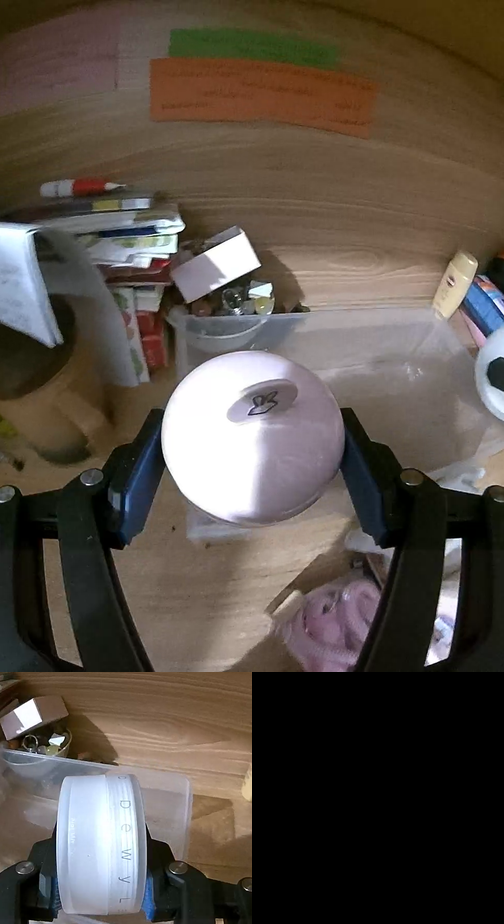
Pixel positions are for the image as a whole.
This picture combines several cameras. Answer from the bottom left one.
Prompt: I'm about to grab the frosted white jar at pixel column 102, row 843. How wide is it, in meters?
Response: 0.031

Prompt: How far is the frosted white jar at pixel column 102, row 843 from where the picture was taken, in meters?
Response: 0.079

